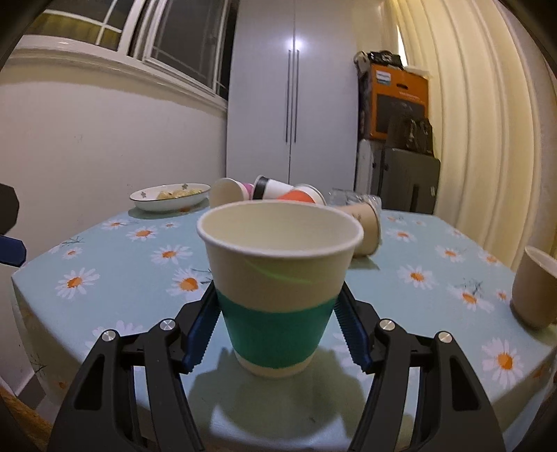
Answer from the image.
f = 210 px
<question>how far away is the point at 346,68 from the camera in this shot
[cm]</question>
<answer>121.6</answer>
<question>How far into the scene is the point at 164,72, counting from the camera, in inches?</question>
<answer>27.3</answer>
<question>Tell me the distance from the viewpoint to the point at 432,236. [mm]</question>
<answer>335</answer>
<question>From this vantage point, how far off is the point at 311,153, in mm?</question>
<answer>1503</answer>
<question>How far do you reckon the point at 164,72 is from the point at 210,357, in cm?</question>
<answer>112.1</answer>
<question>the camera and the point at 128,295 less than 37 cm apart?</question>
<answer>Yes</answer>
